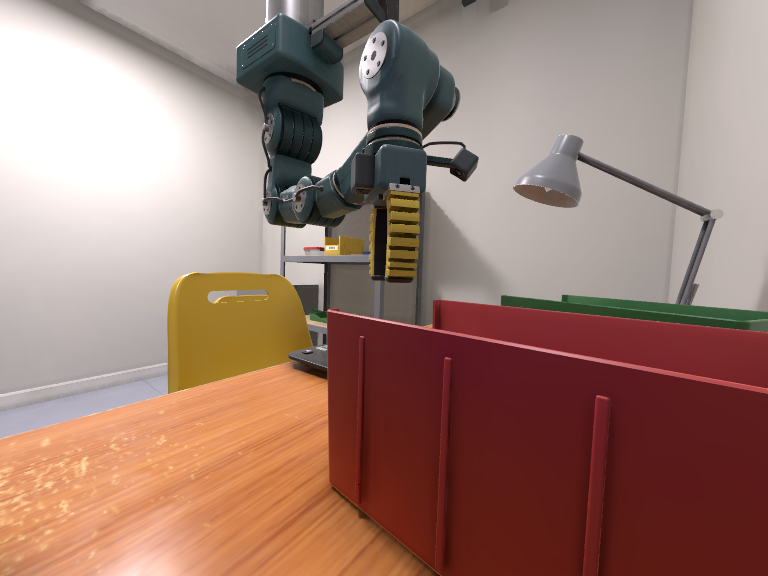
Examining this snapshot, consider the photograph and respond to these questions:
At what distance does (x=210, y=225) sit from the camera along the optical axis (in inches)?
103.31

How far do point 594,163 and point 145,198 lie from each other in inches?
111.39

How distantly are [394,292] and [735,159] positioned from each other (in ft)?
5.263

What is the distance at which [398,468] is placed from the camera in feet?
0.528

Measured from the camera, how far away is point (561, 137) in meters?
0.604

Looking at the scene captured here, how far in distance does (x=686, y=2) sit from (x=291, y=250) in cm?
273.4

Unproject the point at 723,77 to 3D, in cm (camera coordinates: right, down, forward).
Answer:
(91.5, -56.8, 78.8)

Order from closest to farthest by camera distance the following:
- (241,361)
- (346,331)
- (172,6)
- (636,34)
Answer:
(346,331), (241,361), (636,34), (172,6)

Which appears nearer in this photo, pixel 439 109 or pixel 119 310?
pixel 439 109

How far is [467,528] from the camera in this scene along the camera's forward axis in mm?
134

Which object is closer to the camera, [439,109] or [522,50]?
[439,109]

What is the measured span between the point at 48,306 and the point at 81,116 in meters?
1.271

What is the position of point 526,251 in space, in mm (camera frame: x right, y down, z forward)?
(756, -194, 1551)

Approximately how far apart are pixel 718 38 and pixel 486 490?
4.688 ft

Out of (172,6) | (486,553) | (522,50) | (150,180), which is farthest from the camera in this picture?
(150,180)

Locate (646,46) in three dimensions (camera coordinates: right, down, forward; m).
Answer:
(1.126, -1.036, 1.254)

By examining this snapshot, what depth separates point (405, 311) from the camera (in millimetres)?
2011

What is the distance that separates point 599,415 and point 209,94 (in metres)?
3.407

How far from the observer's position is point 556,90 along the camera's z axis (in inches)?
57.23

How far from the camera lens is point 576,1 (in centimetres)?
139.7

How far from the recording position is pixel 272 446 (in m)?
0.250

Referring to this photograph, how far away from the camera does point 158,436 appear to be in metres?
0.259

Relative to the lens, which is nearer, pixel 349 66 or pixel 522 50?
pixel 522 50
